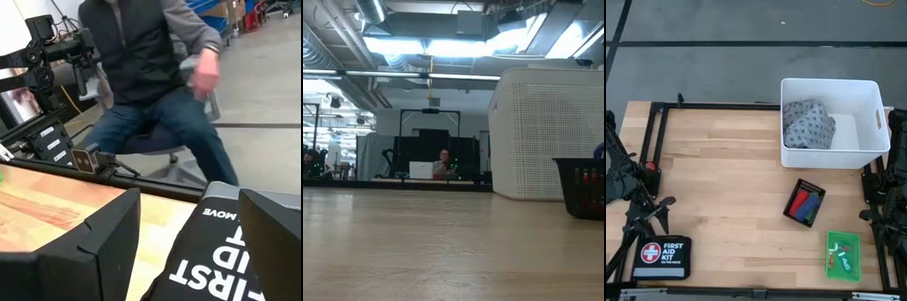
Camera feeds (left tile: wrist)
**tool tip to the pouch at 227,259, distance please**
6.4 cm

